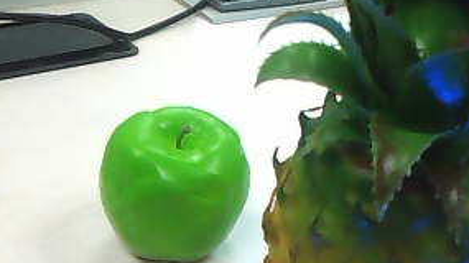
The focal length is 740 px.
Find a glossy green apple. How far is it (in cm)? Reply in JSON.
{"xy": [175, 171], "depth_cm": 36.5}
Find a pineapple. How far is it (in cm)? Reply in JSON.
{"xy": [412, 211], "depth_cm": 23.4}
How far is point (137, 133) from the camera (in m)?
0.382
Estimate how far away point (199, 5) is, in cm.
75.8
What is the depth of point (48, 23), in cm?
68.4
